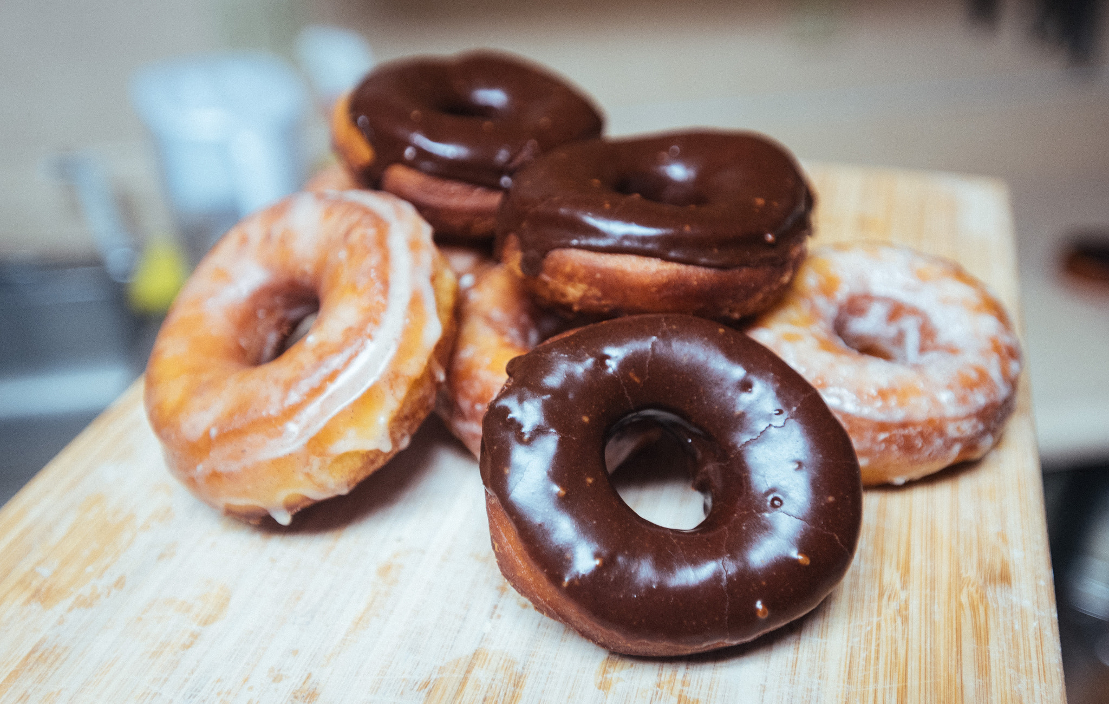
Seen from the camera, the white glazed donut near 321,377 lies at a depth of 29.5cm.
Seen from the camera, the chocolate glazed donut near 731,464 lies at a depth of 28.3cm.
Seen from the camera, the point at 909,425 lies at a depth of 30.3cm.
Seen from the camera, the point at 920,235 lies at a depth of 43.1cm.
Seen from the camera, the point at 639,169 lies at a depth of 33.9cm.
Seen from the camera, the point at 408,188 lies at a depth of 35.0cm.
